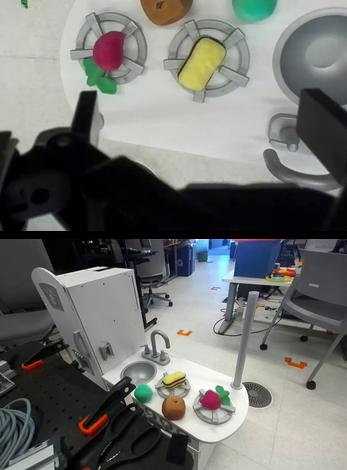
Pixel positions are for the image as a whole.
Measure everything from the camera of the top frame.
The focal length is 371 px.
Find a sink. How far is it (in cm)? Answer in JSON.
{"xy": [336, 53], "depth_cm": 57.5}
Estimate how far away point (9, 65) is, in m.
1.281
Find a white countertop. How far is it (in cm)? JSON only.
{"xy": [164, 117], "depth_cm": 67.2}
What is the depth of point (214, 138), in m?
0.651
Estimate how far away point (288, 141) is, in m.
0.582
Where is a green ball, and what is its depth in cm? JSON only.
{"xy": [254, 0], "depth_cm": 54.9}
